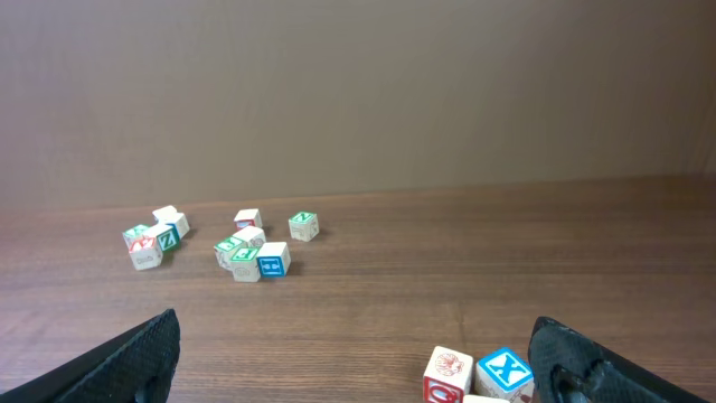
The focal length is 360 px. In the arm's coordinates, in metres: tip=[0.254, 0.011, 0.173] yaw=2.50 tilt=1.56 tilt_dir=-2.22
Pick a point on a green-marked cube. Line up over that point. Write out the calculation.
Green-marked cube: pixel (227, 246)
Where the gripper would land: below the picture
Gap right in the picture ≈ -0.173 m
Gap up in the picture ≈ 0.314 m
Picture right, in the arm's axes = (cos(yaw), sin(yaw)) = (cos(2.50), sin(2.50)) = (-0.801, 0.598)
Picture up, in the arm's axes = (-sin(yaw), cos(yaw)) = (-0.598, -0.801)
Move = gap right × picture right + gap up × picture up = -0.173 × (-0.801, 0.598) + 0.314 × (-0.598, -0.801) = (-0.049, -0.355) m
Goal = tip + move = (0.254, 0.011) + (-0.049, -0.355) = (0.205, -0.344) m
Distance to move = √((-0.049)² + (-0.355)²) = 0.358 m
Lined up before moving (within 0.02 m)? 0.358 ≥ 0.02, so no
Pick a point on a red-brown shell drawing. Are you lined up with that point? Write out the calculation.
Red-brown shell drawing: pixel (449, 365)
Where the gripper would land: below the picture
Gap right in the picture ≈ 0.057 m
Gap up in the picture ≈ 0.120 m
Picture right, in the arm's axes = (cos(yaw), sin(yaw)) = (cos(2.50), sin(2.50)) = (-0.801, 0.598)
Picture up, in the arm's axes = (-sin(yaw), cos(yaw)) = (-0.598, -0.801)
Move = gap right × picture right + gap up × picture up = 0.057 × (-0.801, 0.598) + 0.120 × (-0.598, -0.801) = (-0.117, -0.062) m
Goal = tip + move = (0.254, 0.011) + (-0.117, -0.062) = (0.137, -0.051) m
Distance to move = √((-0.117)² + (-0.062)²) = 0.132 m
Lined up (within 0.02 m)? 0.132 ≥ 0.02, so no
